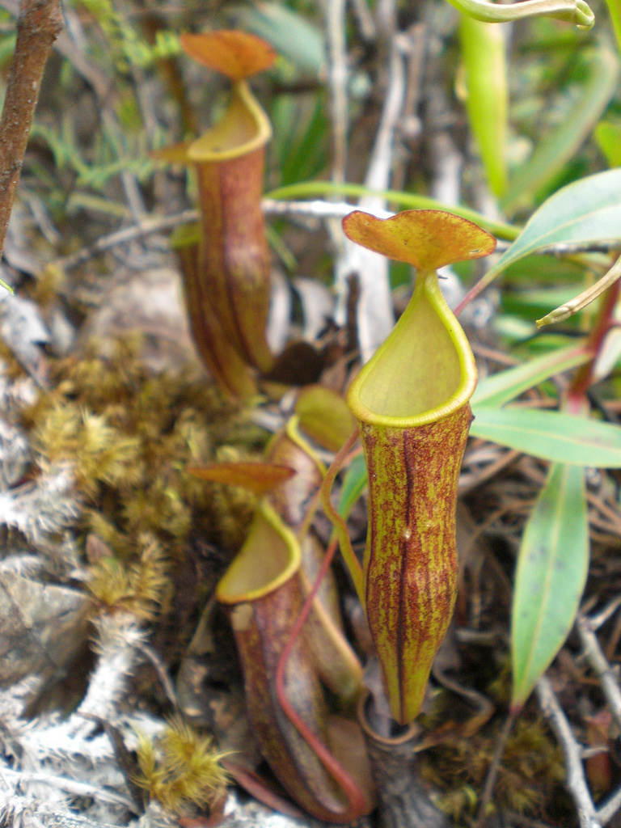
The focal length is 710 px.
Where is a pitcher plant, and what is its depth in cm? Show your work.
Pixel: (413, 449)
Edges: (405, 723), (425, 209)
Size in pixels = √((425 − 405)² + (723 − 209)²) = 514 px
Real size ≈ 13.4 cm
Distance = focal length × real size ÷ size in pixels = 710 × 13.4 ÷ 514 = 18.5 cm
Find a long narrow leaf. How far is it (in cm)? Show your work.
Pixel: (549, 577)
Edges: (519, 708), (571, 466)
Size in pixels = √((571 − 519)² + (708 − 466)²) = 248 px
Real size ≈ 8.1 cm
Distance = focal length × real size ÷ size in pixels = 710 × 8.1 ÷ 248 = 23.2 cm
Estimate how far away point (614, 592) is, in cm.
25.4
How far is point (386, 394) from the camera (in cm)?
19.0
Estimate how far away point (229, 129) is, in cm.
28.6
